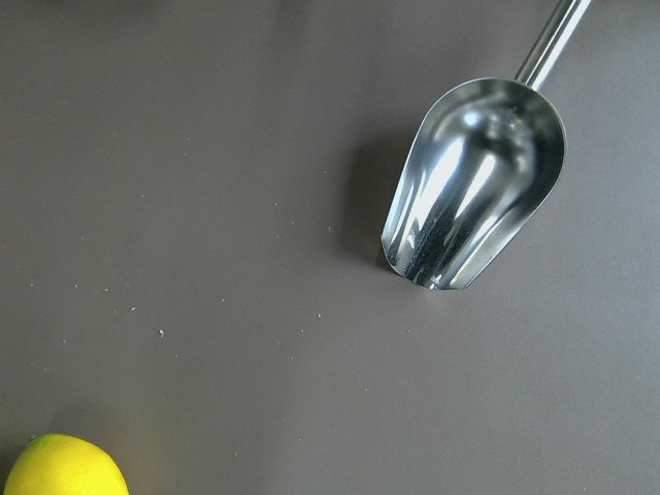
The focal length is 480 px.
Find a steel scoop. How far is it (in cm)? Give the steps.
Position in the image: (485, 160)
Opposite edges: (427, 114), (561, 163)
Span in pixels = √((561 − 427)² + (163 − 114)²) = 143 px
Real span ≈ 9.4 cm
Distance from the camera = focal length × real span / span in pixels = 480 × 9.4 / 143 = 31.6 cm
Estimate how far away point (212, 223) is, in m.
0.353
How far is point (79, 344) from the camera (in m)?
0.343
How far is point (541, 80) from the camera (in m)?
0.318
